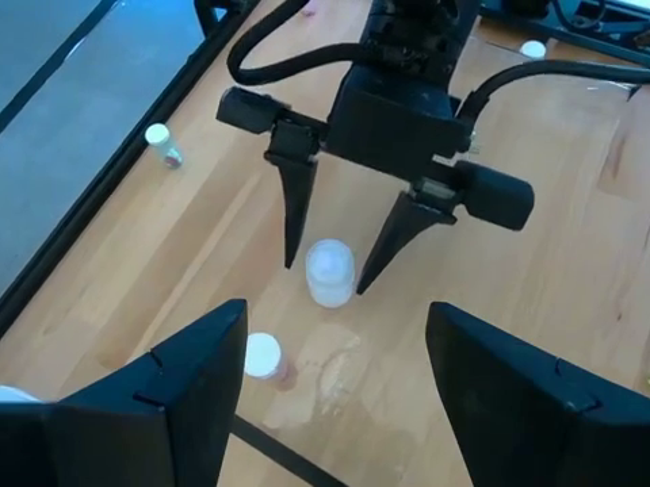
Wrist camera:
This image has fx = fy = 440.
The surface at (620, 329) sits 46.8 cm from the camera.
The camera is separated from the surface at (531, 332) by 32.4 cm.
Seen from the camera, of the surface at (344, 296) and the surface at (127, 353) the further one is the surface at (127, 353).
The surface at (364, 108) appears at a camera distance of 22.7 cm.
